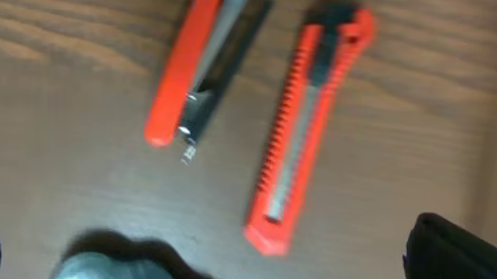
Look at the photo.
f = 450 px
**Question:** Does the TCP fall short of the red utility knife @ (x=337, y=33) after 8 cm along its heading? True or false?
**Answer:** true

**Question:** Figure out whether the red utility knife @ (x=337, y=33) lies left or right of the hand.
**Answer:** right

